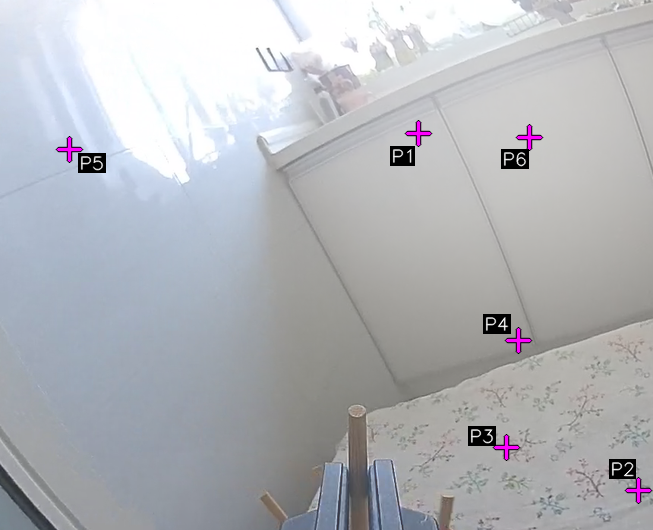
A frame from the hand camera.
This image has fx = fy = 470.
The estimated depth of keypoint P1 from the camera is 99.6cm.
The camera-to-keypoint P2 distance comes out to 34.4cm.
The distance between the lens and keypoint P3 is 50.7cm.
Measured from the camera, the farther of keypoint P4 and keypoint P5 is keypoint P4.
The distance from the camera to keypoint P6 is 91.7cm.
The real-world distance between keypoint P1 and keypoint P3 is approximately 71.2cm.
